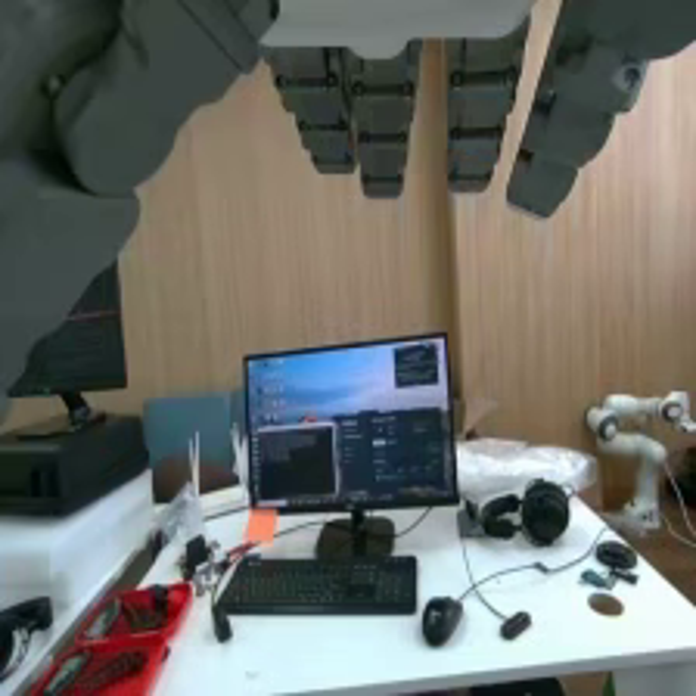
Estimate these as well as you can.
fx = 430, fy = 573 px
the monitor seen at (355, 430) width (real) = 52.0 centimetres
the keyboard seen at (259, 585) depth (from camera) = 96.4 centimetres
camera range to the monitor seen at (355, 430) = 108.3 centimetres
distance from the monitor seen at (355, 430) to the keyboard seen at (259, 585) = 35.3 centimetres
